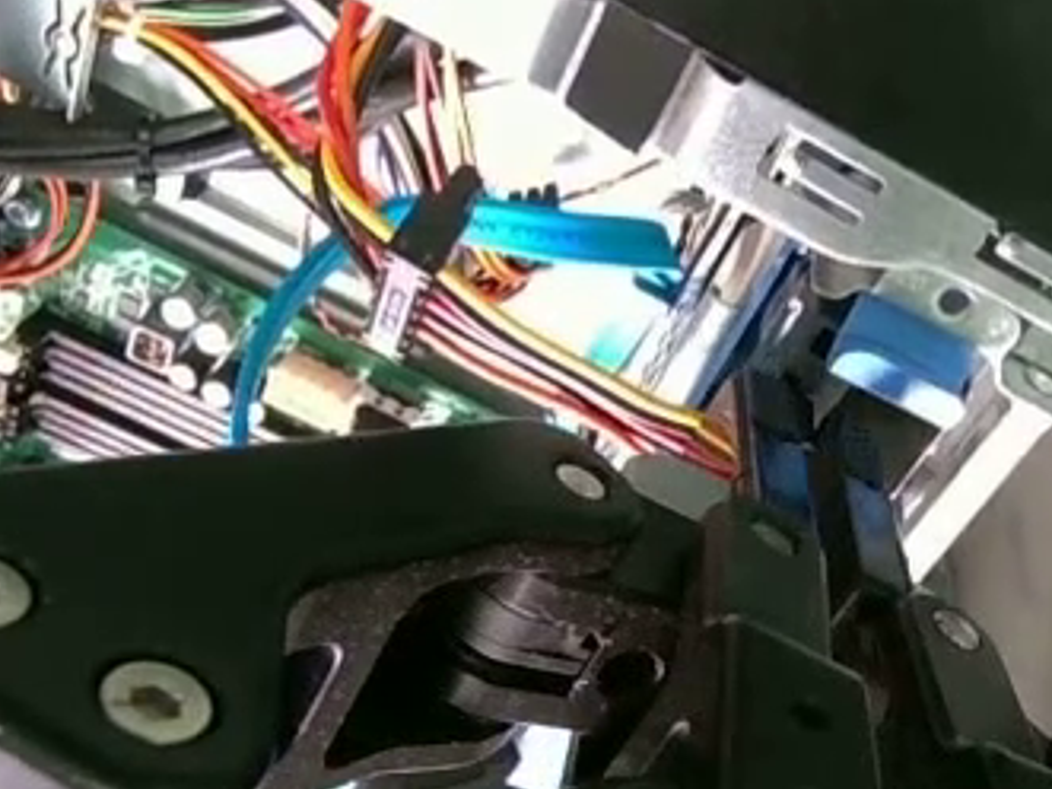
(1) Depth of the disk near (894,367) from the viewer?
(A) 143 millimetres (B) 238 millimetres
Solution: A
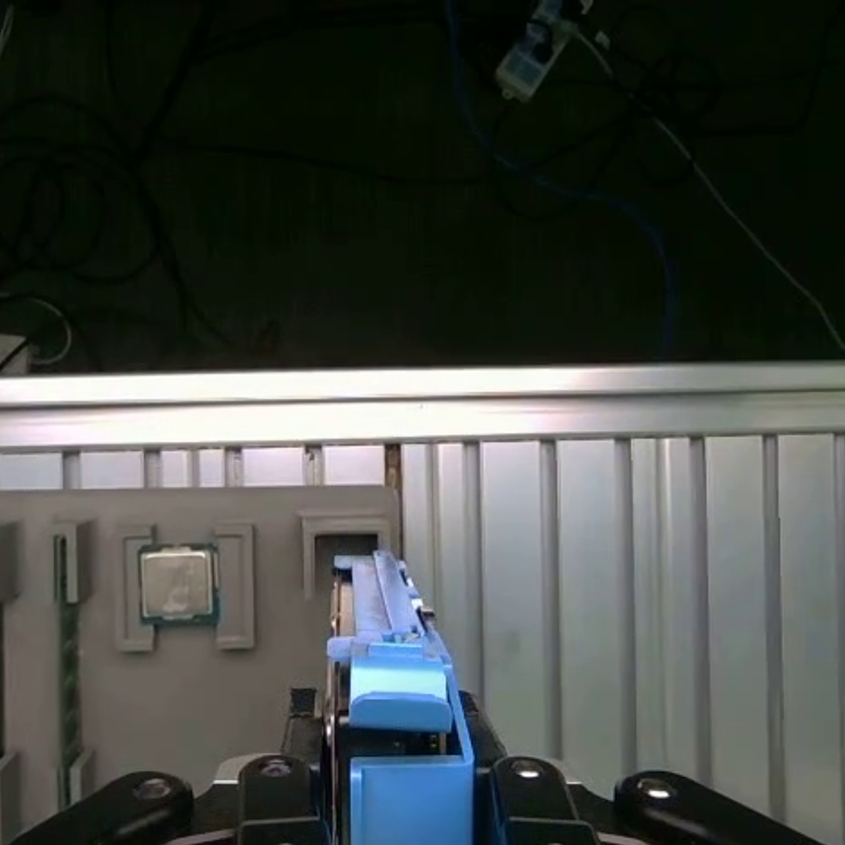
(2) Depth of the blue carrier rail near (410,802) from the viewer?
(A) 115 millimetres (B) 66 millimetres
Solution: A
